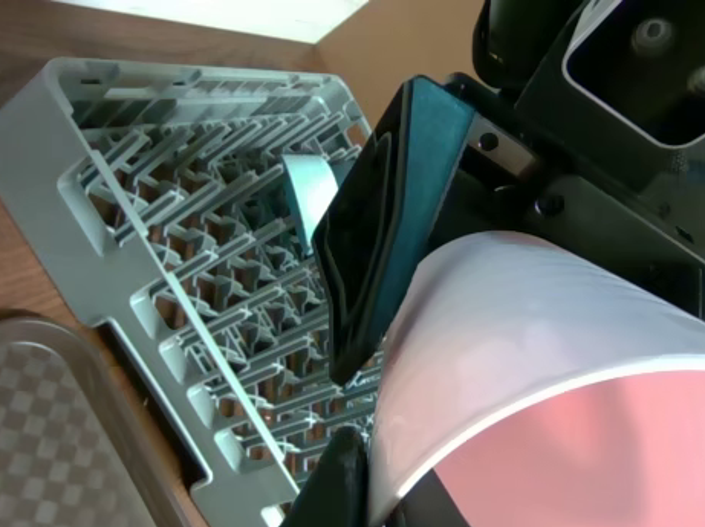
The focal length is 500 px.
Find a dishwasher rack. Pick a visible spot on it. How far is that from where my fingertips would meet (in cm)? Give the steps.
Where the fingertips would meet: pixel (367, 451), depth ≈ 9.5 cm
Dishwasher rack: pixel (129, 151), depth ≈ 38.9 cm
Ahead = object depth - fingertip depth = 38.9 - 9.5 = 29.4 cm
Right of the fingertips ≈ -19.0 cm
Down from the fingertips ≈ -13.1 cm
Distance = √(ahead² + right² + down²) = √(29.4² + (-19.0)² + (-13.1)²) = 37.4 cm
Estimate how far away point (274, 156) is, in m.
0.63
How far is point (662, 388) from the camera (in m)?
0.10
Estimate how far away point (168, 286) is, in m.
0.34
